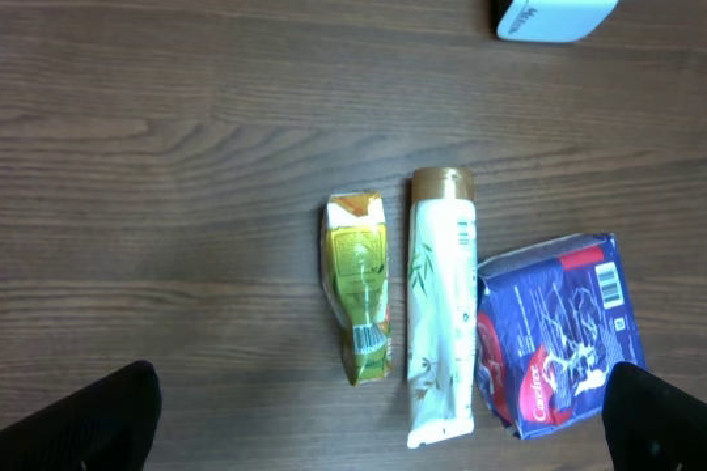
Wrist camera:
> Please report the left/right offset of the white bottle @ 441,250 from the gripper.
That's 1.9 inches to the right.
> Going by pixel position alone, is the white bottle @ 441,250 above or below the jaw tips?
In the 2D image, the white bottle @ 441,250 is above the jaw tips.
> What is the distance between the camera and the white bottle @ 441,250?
12.1 inches from the camera.
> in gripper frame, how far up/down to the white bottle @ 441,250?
Go 2.8 inches down.
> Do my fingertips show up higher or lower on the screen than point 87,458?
In the picture, the fingertips appear higher than point 87,458.
